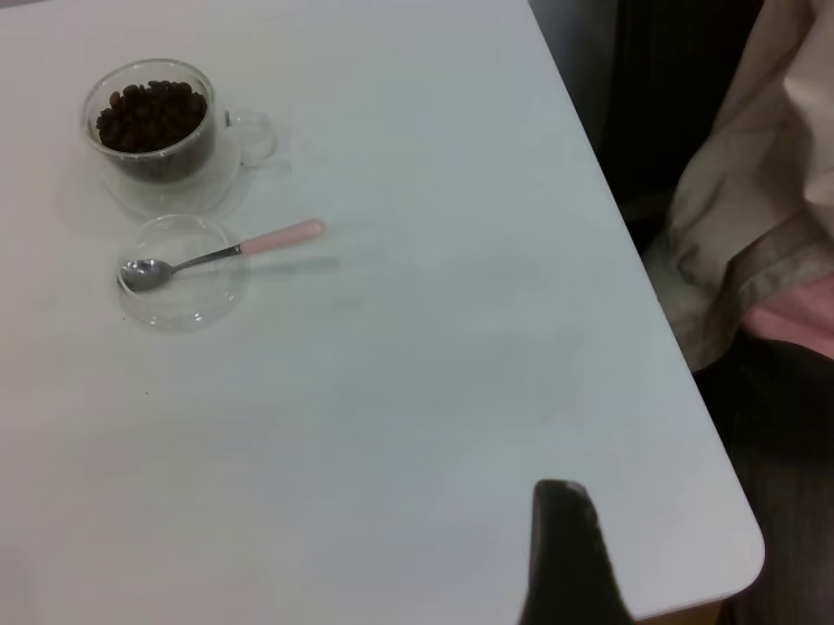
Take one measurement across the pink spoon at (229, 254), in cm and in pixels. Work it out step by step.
Real span ≈ 14.2 cm
Edges: (121, 280), (320, 233)
Apparent span = √((320 − 121)² + (280 − 233)²) = 204 px
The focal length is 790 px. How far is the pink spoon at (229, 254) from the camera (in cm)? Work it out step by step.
Distance = focal length × real span / apparent span = 790 × 14.2 / 204 = 55.0 cm
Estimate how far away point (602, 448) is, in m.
0.483
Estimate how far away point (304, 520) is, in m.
0.467
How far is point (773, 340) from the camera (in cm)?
74.4
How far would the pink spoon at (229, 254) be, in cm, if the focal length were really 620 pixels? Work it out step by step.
Distance = focal length × real span / apparent span = 620 × 14.2 / 204 = 43.2 cm
